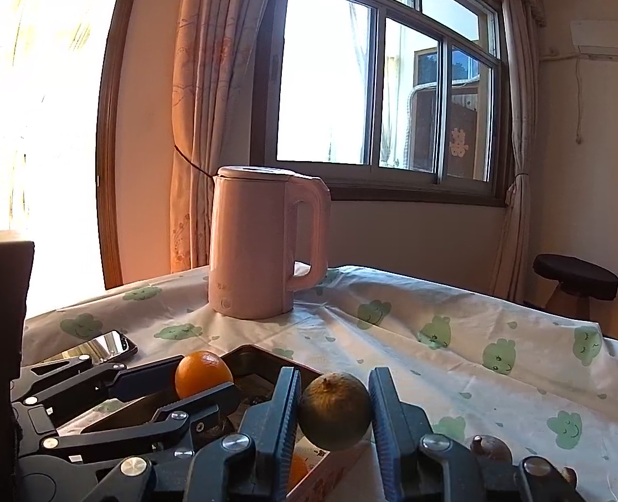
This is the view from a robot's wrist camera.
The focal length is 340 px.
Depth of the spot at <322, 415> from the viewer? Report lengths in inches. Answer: approximately 3.8 in
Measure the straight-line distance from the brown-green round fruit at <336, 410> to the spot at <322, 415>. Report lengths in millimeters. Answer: approximately 5 mm
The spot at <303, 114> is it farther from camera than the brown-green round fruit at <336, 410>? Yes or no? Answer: yes
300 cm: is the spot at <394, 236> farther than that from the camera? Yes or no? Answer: no
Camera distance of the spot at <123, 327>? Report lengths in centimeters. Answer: approximately 43.2 cm
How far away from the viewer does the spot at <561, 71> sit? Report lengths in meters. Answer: approximately 1.775 m
